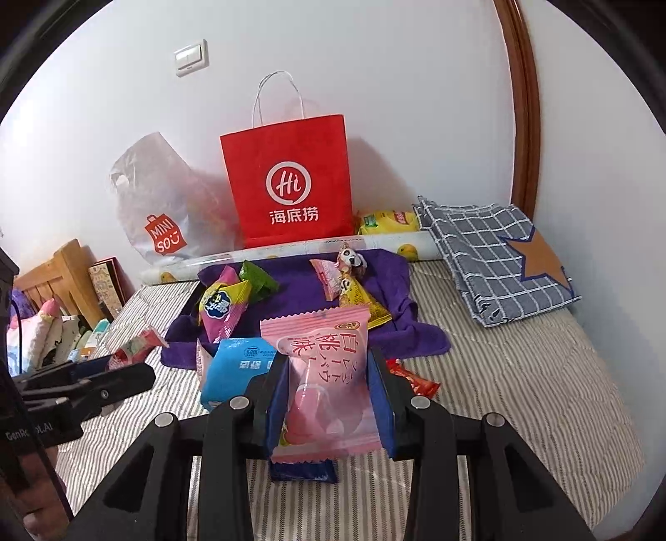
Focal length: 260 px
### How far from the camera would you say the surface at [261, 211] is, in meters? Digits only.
0.471

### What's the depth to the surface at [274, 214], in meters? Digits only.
0.474

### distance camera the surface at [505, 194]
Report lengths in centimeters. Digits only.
53.7

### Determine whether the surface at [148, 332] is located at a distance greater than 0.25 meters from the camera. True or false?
False

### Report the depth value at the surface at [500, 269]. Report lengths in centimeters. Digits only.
36.5

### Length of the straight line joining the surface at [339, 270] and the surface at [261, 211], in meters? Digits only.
0.212

